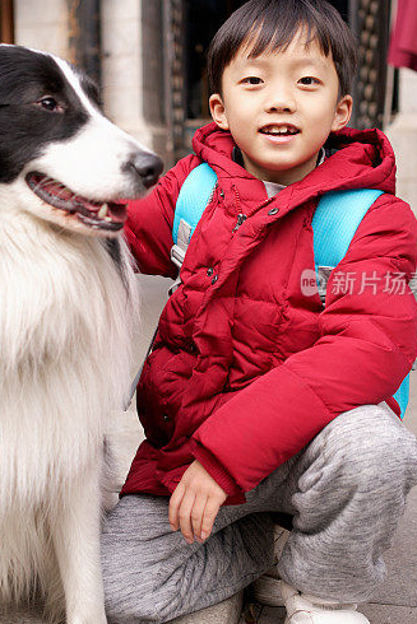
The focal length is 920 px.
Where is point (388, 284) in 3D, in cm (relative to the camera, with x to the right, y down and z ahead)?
(38, -6, 195)

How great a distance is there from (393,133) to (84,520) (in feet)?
19.6

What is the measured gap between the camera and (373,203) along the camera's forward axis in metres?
2.04

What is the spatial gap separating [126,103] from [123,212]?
622cm

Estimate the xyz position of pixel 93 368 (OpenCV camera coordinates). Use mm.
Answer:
(-233, 115, 1864)

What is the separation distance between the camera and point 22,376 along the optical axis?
1783 millimetres

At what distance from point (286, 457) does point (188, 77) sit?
7196mm

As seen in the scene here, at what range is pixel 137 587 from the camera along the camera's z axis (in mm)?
2074

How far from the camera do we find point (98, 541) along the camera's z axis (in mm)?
1973

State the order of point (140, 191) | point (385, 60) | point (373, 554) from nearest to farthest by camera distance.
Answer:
point (140, 191)
point (373, 554)
point (385, 60)

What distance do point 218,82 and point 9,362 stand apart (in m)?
0.90

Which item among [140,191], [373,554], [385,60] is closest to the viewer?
[140,191]

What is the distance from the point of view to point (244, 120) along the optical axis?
2.05 metres

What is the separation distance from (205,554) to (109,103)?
238 inches

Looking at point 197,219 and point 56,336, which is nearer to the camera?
point 56,336

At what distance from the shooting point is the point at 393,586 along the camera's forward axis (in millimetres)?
2402

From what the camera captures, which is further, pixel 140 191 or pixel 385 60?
pixel 385 60

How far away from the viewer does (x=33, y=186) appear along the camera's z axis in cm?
167

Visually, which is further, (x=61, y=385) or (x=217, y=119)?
(x=217, y=119)

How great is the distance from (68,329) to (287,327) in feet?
1.71

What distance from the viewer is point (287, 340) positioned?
2.04 metres

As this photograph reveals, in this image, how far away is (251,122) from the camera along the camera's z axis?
2.04 meters

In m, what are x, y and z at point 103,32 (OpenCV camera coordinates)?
(-0.88, -2.35, 7.63)
